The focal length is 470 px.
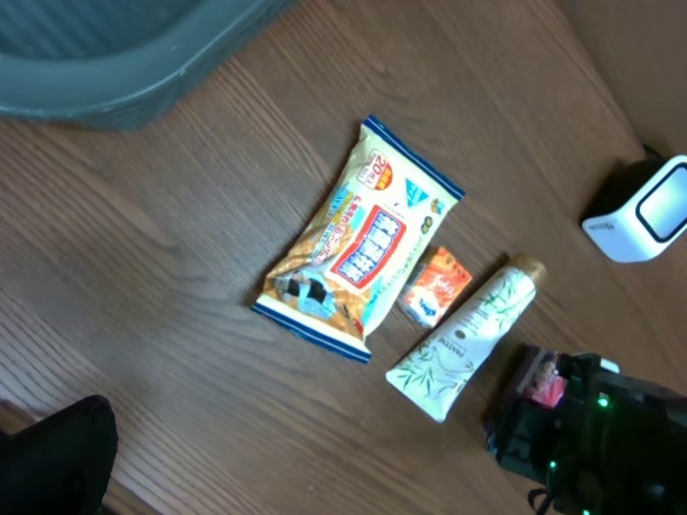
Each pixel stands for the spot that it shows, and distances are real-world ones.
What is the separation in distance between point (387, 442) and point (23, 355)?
359mm

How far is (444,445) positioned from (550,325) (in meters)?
0.204

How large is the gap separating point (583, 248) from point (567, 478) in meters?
0.334

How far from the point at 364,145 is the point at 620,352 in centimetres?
47.2

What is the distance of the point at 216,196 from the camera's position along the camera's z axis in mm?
437

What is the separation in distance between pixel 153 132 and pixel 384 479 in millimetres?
427

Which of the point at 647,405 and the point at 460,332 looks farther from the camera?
the point at 460,332

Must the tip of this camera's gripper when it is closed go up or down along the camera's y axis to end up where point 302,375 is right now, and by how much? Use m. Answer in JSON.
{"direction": "down", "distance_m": 0.086}

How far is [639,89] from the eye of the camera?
0.588m

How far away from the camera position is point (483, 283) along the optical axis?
52.9cm

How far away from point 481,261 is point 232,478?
35.6 centimetres

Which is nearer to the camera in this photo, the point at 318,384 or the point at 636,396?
the point at 636,396

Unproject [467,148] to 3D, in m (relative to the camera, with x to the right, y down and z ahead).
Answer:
(0.143, -0.126, 0.535)

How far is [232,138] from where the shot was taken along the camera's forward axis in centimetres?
44.1

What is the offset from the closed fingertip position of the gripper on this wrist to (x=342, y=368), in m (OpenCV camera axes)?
(-0.001, 0.082, 0.393)

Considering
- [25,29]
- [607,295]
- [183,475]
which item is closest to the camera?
[25,29]

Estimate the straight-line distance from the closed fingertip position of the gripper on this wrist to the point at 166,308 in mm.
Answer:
367

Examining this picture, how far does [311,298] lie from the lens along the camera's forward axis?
450 millimetres

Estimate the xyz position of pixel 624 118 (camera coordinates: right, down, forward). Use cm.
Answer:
(38.5, -19.1, 62.5)

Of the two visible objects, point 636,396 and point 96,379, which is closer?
point 636,396

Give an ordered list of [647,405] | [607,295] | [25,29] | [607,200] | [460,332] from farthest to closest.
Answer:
[607,295], [607,200], [460,332], [25,29], [647,405]

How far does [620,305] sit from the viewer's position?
2.076ft

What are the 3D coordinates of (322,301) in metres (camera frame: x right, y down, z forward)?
(-0.020, 0.043, 0.458)

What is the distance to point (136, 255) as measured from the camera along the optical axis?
0.414 m

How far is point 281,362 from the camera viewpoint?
46.4 cm

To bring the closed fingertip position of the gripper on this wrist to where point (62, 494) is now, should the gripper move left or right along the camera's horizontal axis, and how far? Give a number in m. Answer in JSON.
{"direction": "left", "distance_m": 0.050}

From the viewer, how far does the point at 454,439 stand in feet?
1.776
